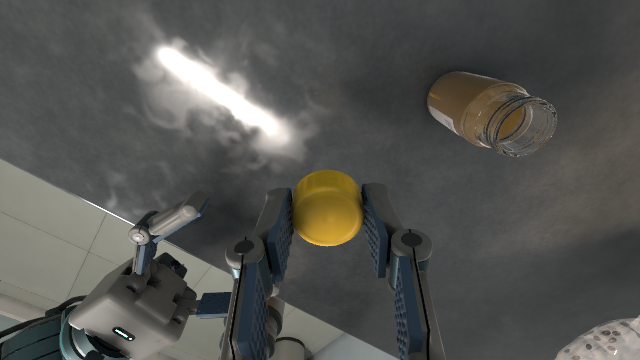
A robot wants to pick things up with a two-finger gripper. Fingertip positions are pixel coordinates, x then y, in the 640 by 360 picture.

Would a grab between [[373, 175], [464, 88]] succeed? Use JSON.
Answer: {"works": false, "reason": "slips"}

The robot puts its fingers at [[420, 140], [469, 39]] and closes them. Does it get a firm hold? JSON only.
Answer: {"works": false, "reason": "misses"}

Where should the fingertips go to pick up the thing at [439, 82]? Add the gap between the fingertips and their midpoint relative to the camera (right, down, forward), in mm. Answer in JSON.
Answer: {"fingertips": [[461, 156], [525, 66]], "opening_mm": 64, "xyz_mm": [114, -43, 172]}

